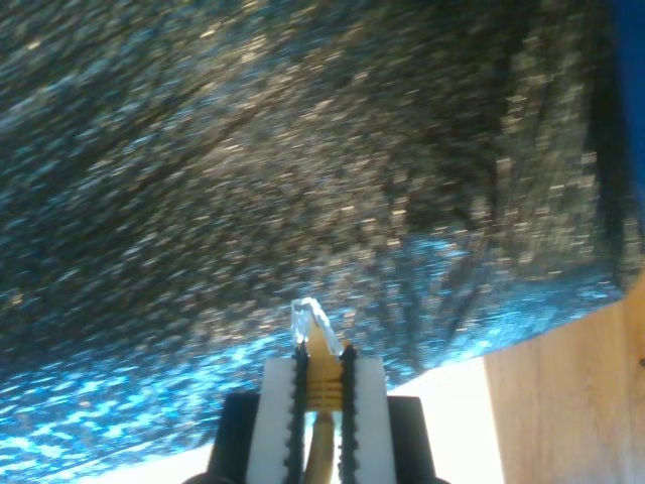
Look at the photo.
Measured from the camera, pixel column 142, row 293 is 10.1 inches away.
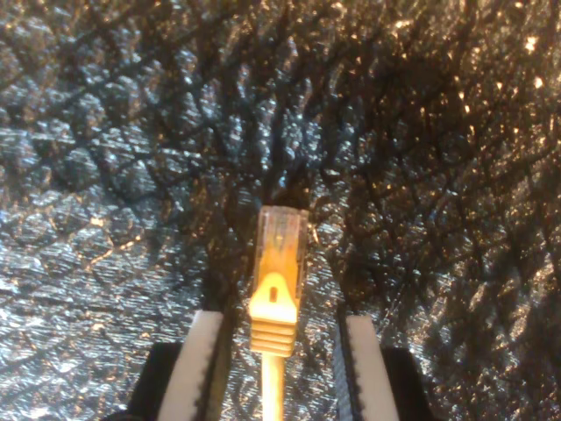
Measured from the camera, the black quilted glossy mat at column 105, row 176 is 4.9 inches away.
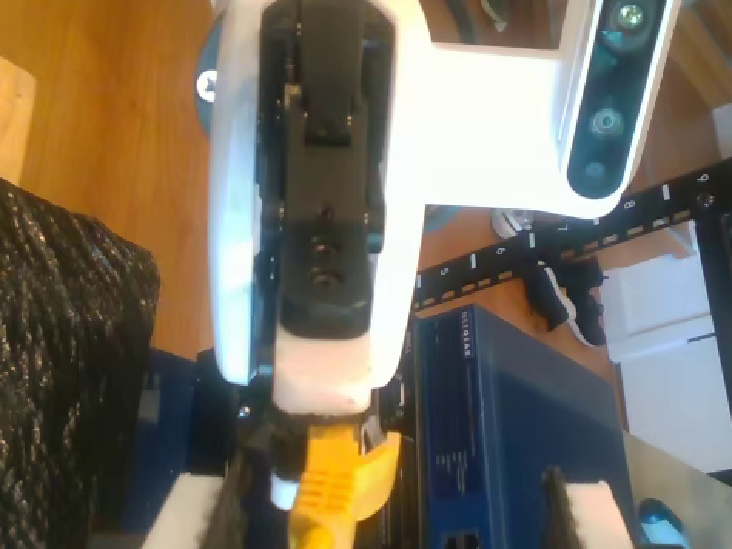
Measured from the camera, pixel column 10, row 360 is 22.6 inches away.
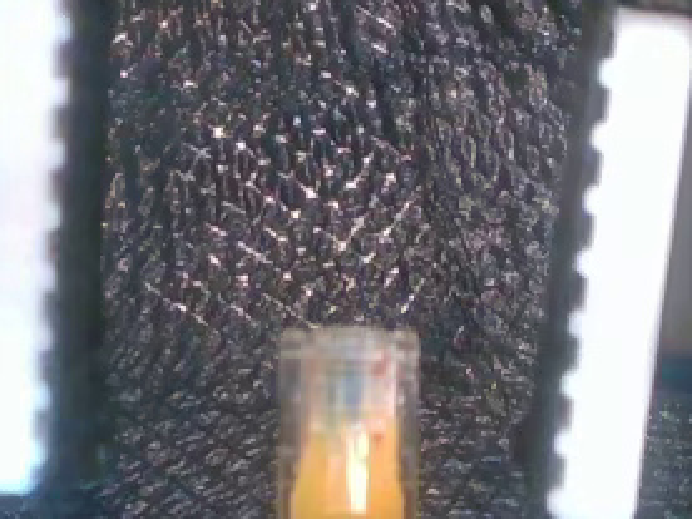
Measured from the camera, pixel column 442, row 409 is 17.9 inches away.
